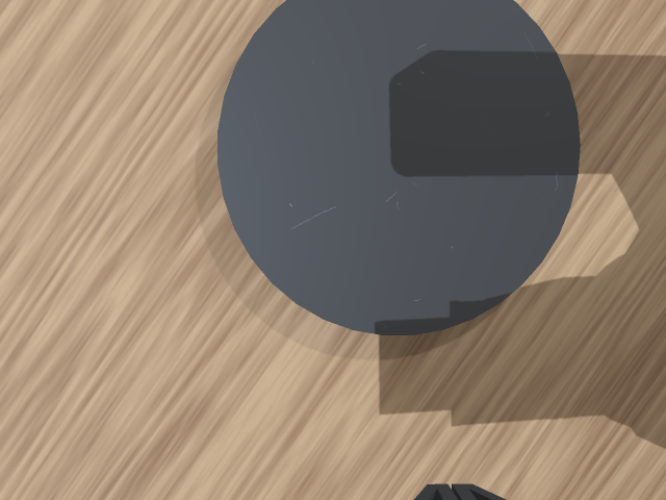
What's the z-distance of the coaster at [399, 157] from the camera? Tell me briefly. Answer: About 14.4 cm from the camera.
Let me know the depth of the point at [382, 83]. Tell me briefly. Answer: Roughly 14.1 cm from the viewpoint.
In this image, is the point at [123, 205] over 30 cm away from the camera? Answer: No.
does the point at [162, 364] exceed 8 cm in distance from the camera Answer: Yes.
Not the pixel distance, the real one: how far is the coaster at [399, 157] from the point at [123, 205]? Tell me briefly. Answer: Roughly 6.9 cm in a straight line.
From the camera, how far is the point at [299, 352]? Tell me briefly. Answer: About 15.0 cm from the camera.
Guess how far the point at [466, 81] is from the lens. Tell me briefly. Answer: It's about 14.4 cm away.
